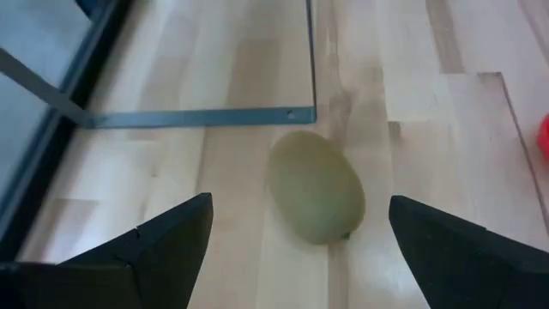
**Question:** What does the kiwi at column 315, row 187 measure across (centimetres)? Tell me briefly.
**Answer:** The kiwi at column 315, row 187 measures 4.9 cm across.

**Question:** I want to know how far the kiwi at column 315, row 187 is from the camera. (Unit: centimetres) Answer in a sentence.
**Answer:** From where the picture was taken, the kiwi at column 315, row 187 is about 15.6 cm away.

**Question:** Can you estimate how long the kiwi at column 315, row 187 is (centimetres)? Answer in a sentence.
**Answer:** Tip to tip, the kiwi at column 315, row 187 measures about 7.1 cm.

